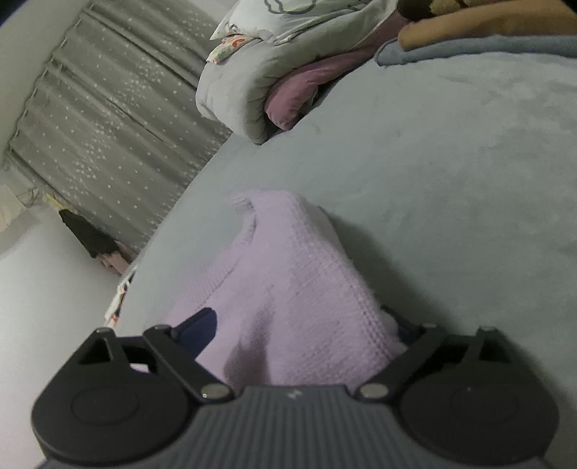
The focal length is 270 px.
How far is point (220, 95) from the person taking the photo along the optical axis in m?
0.564

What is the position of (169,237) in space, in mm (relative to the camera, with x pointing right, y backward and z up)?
(-445, -882, 40)

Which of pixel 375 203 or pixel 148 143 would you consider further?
pixel 148 143

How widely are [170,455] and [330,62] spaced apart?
58.0 centimetres

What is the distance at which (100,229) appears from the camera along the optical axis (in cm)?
218.9

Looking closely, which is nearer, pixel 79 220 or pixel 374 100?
pixel 374 100

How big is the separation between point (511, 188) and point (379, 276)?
9.3 cm

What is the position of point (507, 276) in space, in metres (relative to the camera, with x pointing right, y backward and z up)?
(0.094, -0.091, -0.012)

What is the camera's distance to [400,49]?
0.907 ft

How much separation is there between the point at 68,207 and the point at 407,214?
3.107 meters

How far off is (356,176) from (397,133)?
0.057 metres

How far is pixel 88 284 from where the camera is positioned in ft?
6.400

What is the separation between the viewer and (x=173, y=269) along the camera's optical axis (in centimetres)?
58.1

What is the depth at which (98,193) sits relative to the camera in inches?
83.03

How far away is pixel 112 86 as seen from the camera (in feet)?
5.486

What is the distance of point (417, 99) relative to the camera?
21.5cm

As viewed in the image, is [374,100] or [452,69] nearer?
[452,69]
